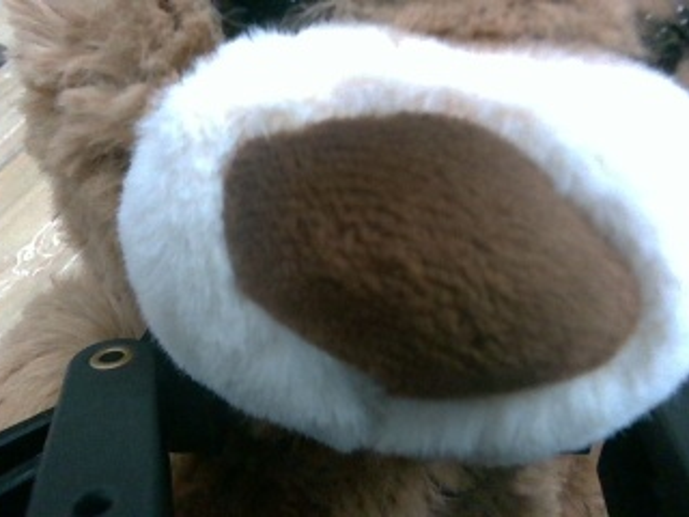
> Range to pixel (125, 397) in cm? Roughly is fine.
Around 7 cm.
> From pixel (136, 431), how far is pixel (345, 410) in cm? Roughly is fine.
Just about 3 cm.
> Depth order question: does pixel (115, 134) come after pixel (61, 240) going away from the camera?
No
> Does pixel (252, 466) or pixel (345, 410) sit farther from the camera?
I'd go with pixel (252, 466).
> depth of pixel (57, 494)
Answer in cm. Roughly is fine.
It's 5 cm away.
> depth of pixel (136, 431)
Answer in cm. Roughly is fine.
Roughly 6 cm.
